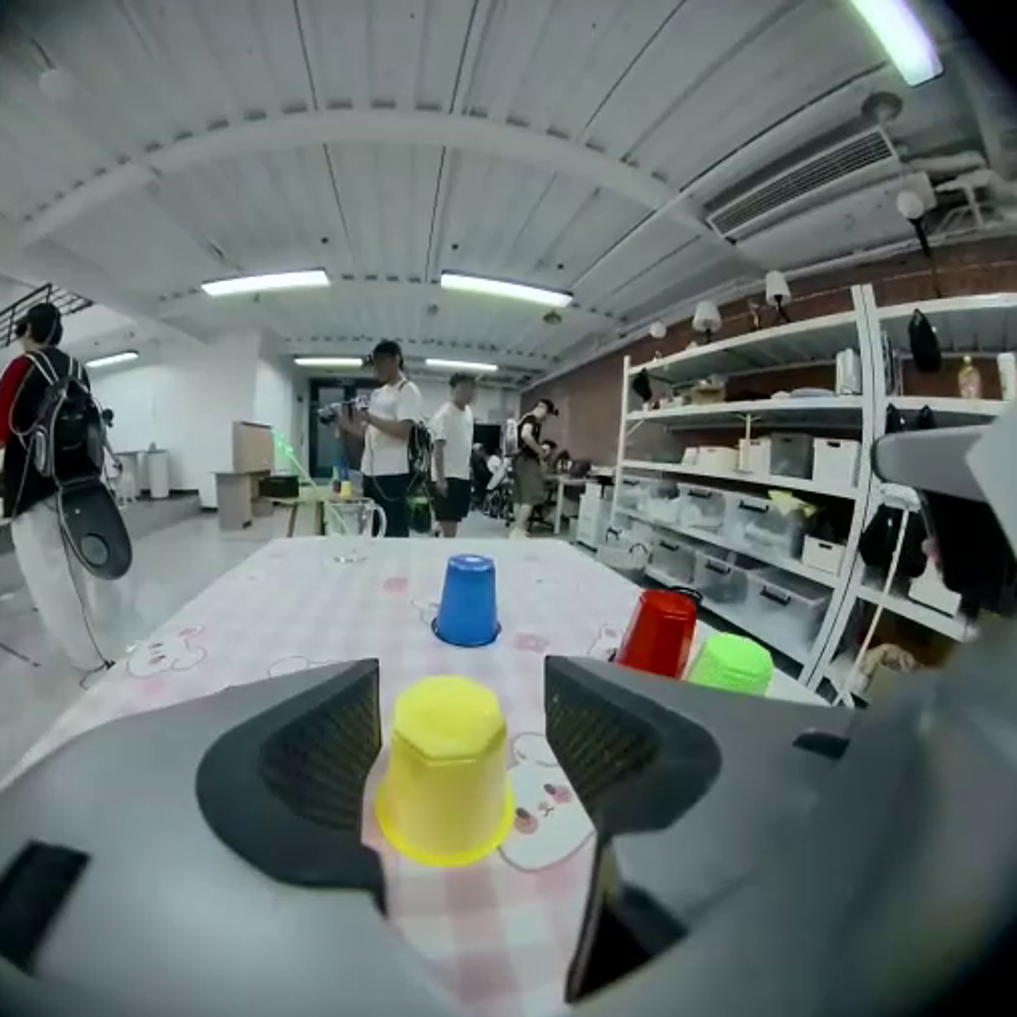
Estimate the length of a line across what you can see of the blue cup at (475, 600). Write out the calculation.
Actual span ≈ 5.0 cm
Edge pixels: (442, 600), (494, 600)
Apparent span = 494 − 442 = 52 px
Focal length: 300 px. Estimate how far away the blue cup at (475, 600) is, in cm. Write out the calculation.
Distance from the camera = focal length × actual span ÷ apparent span = 300 × 5.0 ÷ 52 = 28.8 cm
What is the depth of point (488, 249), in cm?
223.7
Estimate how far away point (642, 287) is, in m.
2.488
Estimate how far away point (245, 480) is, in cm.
321.9
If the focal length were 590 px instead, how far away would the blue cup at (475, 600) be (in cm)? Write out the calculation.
Distance from the camera = focal length × actual span ÷ apparent span = 590 × 5.0 ÷ 52 = 56.7 cm
